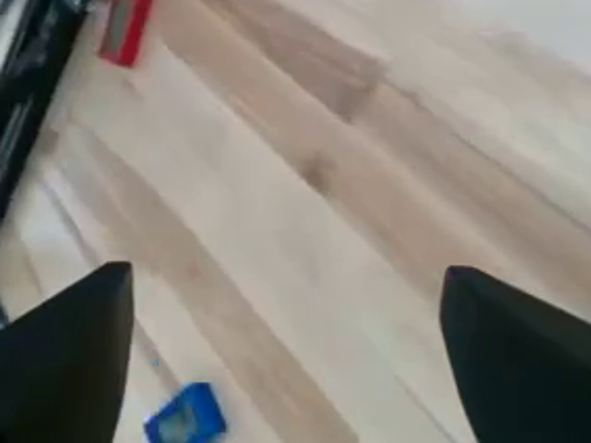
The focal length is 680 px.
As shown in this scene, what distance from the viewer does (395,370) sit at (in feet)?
1.224

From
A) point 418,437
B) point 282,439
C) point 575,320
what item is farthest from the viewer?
point 282,439

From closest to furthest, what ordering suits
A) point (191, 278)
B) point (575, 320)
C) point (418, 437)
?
point (575, 320)
point (418, 437)
point (191, 278)

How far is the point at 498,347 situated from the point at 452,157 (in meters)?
0.272

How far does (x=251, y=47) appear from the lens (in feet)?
1.449

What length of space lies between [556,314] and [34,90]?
22.39 inches

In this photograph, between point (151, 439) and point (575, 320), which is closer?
point (575, 320)

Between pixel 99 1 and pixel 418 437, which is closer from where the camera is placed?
pixel 418 437

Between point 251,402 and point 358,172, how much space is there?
163 millimetres

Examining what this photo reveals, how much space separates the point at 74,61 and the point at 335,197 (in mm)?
308

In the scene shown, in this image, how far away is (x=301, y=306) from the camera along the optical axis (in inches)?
16.31

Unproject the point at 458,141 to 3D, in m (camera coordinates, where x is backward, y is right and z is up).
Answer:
(-0.352, 0.082, 0.041)

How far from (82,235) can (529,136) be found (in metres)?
0.374

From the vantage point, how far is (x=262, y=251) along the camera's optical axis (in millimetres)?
434

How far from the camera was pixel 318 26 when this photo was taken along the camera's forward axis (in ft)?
1.340

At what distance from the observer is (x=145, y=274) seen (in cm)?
50.6

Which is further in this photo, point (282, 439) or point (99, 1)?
point (99, 1)

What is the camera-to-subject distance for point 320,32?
0.407 meters

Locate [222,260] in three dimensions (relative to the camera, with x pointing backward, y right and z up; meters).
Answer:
(-0.456, -0.050, -0.026)

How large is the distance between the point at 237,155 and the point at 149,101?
0.107 m

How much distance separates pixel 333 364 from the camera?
0.398 meters

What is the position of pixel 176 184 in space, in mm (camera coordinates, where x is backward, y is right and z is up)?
(-486, -87, 27)

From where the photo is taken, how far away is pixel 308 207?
1.351 feet
